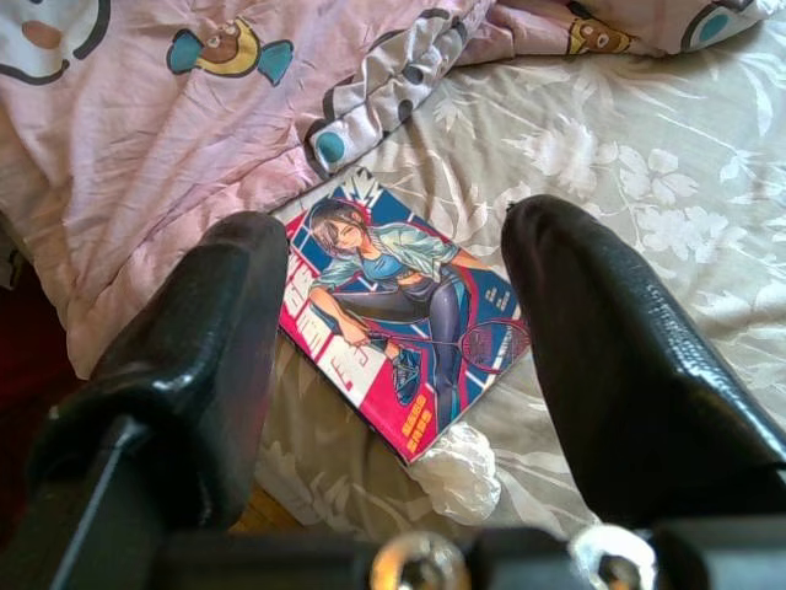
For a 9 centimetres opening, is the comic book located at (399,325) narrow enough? No
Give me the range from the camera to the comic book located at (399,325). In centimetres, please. 37.0 centimetres.
